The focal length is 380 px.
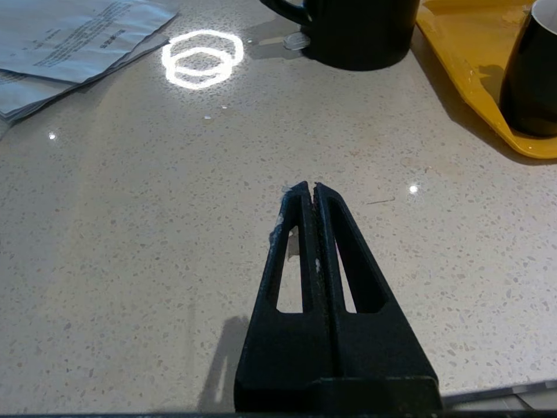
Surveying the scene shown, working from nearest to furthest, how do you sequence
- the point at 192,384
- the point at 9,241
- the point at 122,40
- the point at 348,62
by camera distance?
1. the point at 192,384
2. the point at 9,241
3. the point at 348,62
4. the point at 122,40

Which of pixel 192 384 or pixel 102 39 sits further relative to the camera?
pixel 102 39

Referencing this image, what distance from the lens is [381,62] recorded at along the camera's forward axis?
0.42 meters

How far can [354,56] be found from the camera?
0.42 metres

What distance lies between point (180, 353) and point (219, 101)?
0.843ft

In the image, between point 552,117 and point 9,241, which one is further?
point 552,117

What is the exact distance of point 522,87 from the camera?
32.9cm

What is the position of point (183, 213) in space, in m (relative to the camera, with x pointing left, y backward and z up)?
(0.077, -0.307, -0.003)

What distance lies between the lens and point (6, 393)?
227 mm

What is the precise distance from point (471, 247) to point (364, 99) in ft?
0.62

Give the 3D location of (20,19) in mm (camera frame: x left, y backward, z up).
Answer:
(337, -492, 247)

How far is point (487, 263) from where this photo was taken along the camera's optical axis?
0.28 meters

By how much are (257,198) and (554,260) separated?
0.23m

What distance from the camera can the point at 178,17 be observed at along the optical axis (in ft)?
1.66

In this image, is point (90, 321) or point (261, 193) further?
point (261, 193)

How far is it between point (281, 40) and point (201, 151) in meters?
0.21

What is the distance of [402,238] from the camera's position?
0.960 feet

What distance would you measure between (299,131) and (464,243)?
17.8 centimetres

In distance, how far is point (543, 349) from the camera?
0.24 m

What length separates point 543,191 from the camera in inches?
12.65

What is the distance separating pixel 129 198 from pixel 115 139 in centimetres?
7.8

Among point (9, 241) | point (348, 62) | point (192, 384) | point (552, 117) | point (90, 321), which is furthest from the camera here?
point (348, 62)

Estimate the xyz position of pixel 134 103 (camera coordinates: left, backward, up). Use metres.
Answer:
(0.149, -0.393, 0.110)
